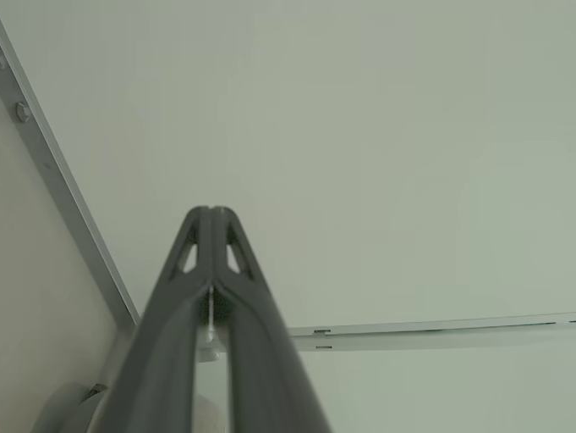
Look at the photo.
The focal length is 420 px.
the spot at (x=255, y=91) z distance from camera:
60 cm.
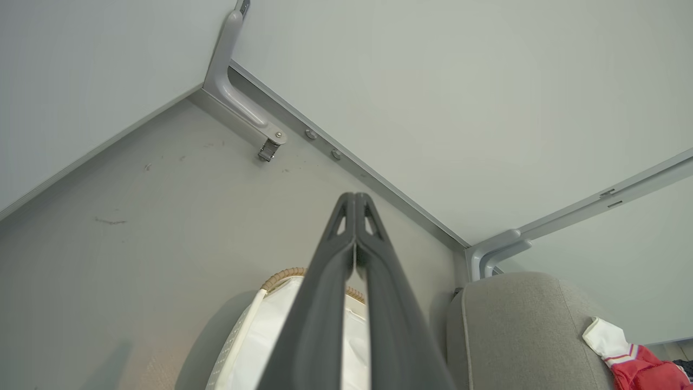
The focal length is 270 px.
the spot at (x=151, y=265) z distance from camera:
40 cm.
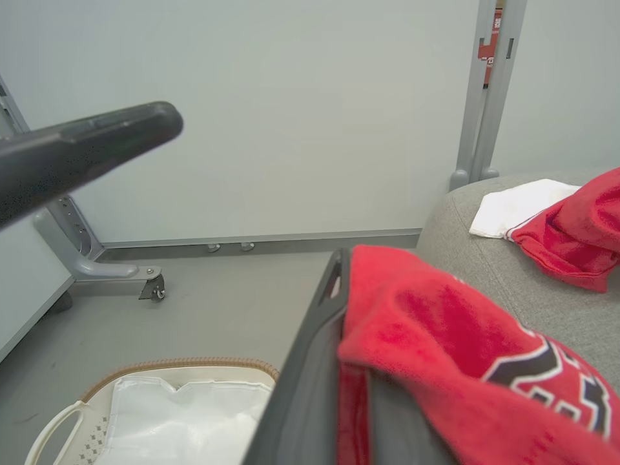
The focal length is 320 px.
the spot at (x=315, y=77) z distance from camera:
61 cm.
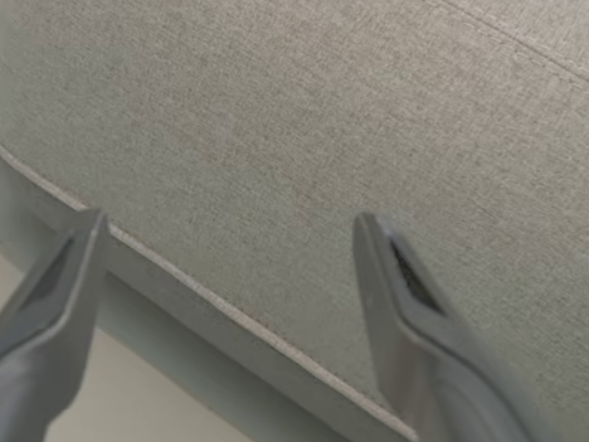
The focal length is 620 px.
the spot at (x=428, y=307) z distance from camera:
9 cm.
